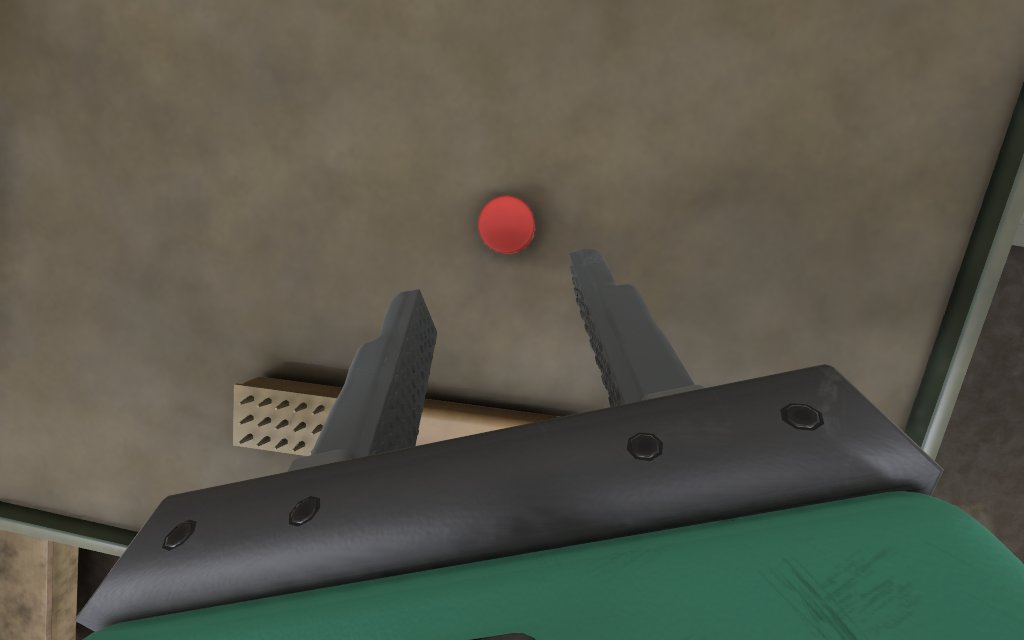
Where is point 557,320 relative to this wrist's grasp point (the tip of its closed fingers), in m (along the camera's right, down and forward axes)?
(0.027, 0.009, 0.061)

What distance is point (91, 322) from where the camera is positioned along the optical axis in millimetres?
232

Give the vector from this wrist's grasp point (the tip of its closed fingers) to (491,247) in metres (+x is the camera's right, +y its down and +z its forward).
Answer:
(-0.005, -0.024, 0.041)

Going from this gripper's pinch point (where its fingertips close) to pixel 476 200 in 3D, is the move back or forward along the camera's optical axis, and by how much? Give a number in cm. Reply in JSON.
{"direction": "forward", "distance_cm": 5.6}

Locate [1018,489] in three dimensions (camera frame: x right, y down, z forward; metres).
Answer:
(1.378, 0.461, 1.153)

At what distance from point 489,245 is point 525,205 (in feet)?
0.079

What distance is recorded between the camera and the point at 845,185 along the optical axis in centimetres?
19.6

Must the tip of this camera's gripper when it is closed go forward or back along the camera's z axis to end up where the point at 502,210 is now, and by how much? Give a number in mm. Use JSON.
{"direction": "forward", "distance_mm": 38}

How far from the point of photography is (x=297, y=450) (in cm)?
21.2

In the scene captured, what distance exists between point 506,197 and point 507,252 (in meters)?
0.024

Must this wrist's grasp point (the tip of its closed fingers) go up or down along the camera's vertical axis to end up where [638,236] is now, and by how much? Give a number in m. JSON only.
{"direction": "up", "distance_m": 0.031}

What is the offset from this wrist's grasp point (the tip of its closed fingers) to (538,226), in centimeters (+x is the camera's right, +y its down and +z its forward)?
(1.7, -3.7, 5.6)

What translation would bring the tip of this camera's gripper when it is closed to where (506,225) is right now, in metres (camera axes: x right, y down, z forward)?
(0.002, -0.034, 0.039)

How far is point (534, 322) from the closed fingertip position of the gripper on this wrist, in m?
0.065

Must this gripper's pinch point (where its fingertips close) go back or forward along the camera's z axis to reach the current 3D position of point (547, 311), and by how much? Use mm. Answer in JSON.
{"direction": "forward", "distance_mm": 61}

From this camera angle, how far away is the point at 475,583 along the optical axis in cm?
4.8

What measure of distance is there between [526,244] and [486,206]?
25mm

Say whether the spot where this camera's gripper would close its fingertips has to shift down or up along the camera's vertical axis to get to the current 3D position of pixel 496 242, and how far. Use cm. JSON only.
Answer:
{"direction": "up", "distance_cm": 2.6}

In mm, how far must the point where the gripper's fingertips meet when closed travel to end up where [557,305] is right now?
66

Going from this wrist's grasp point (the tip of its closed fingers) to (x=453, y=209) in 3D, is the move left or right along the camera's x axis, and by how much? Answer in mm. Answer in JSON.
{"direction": "left", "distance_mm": 25}
